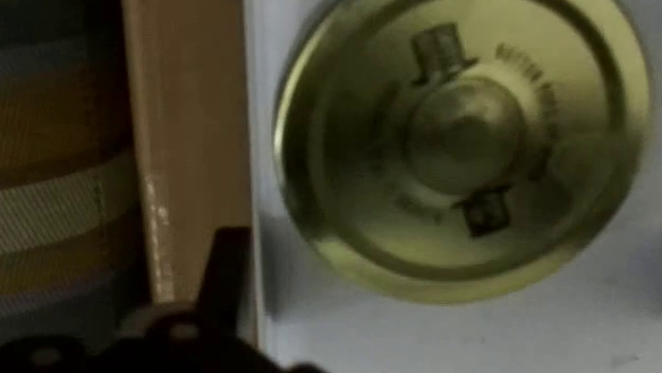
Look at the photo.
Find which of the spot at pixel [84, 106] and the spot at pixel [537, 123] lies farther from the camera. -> The spot at pixel [84, 106], I'd say.
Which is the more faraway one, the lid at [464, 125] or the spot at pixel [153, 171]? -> The more distant is the spot at pixel [153, 171].
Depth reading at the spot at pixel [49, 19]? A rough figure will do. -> 179 mm from the camera.
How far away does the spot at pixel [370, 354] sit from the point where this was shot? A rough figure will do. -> 162 mm.
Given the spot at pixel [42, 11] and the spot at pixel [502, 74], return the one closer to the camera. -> It looks like the spot at pixel [502, 74] is nearer.
